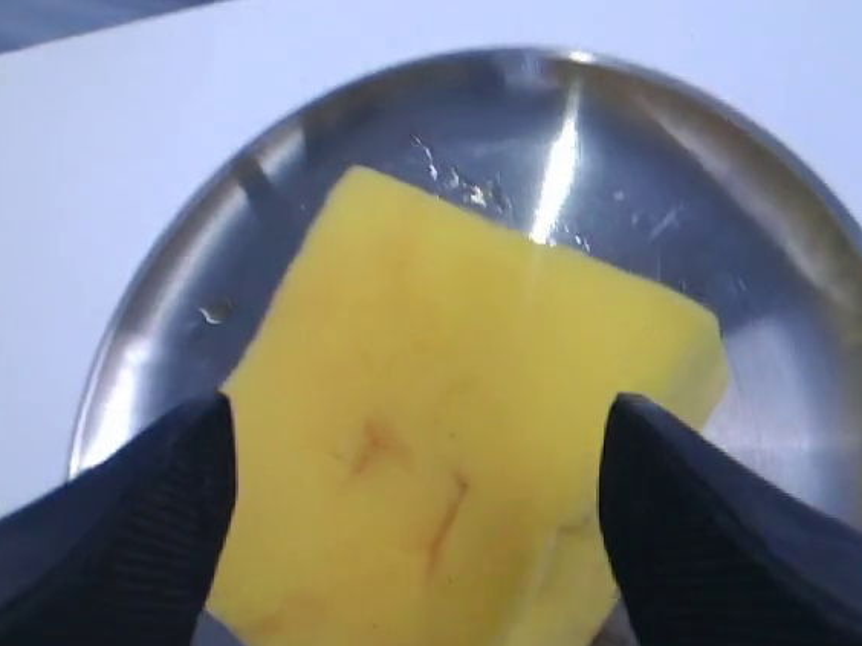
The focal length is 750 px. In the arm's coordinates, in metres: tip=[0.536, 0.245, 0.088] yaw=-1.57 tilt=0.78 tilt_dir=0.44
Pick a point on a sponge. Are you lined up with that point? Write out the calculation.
Sponge: pixel (456, 382)
Where the gripper would land if lowered straight down: (490, 499)
Error right in the picture ≈ -0.008 m
Error up in the picture ≈ 0.026 m
Picture right, in the arm's axes = (cos(yaw), sin(yaw)) = (cos(-1.57), sin(-1.57)) = (0.001, -1.000)
Picture up, in the arm's axes = (-sin(yaw), cos(yaw)) = (1.000, 0.001)
Move = error right × picture right + error up × picture up = -0.008 × (0.001, -1.000) + 0.026 × (1.000, 0.001) = (0.026, 0.008) m
Target = tip + move = (0.536, 0.245) + (0.026, 0.008) = (0.562, 0.253) m
Length of the move = √(0.026² + 0.008²) = 0.027 m
Lined up (within 0.02 m)? 0.027 ≥ 0.02, so no
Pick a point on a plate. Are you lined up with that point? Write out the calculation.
Plate: pixel (152, 336)
Where the gripper would land if lowered straight down: (490, 499)
Error right in the picture ≈ -0.141 m
Error up in the picture ≈ 0.060 m
Picture right, in the arm's axes = (cos(yaw), sin(yaw)) = (cos(-1.57), sin(-1.57)) = (0.001, -1.000)
Picture up, in the arm's axes = (-sin(yaw), cos(yaw)) = (1.000, 0.001)
Move = error right × picture right + error up × picture up = -0.141 × (0.001, -1.000) + 0.060 × (1.000, 0.001) = (0.060, 0.141) m
Target = tip + move = (0.536, 0.245) + (0.060, 0.141) = (0.596, 0.386) m
Length of the move = √(0.060² + 0.141²) = 0.153 m
Lined up (within 0.02 m)? 0.153 ≥ 0.02, so no
